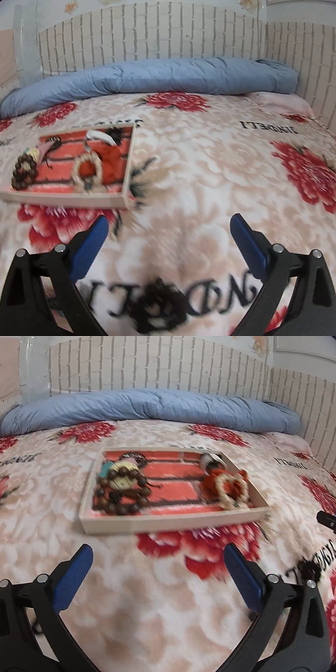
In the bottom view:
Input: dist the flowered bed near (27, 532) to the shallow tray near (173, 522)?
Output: 24.4 cm
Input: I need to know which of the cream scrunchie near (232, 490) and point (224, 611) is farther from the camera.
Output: The cream scrunchie near (232, 490)
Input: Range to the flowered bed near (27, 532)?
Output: 18.8 cm
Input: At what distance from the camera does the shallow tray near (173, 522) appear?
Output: 22.5 cm
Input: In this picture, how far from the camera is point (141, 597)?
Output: 16.5 cm
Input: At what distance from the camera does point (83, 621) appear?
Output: 12.7 cm
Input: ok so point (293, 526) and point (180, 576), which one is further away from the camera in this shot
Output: Point (293, 526)
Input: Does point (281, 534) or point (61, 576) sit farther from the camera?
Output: Point (281, 534)
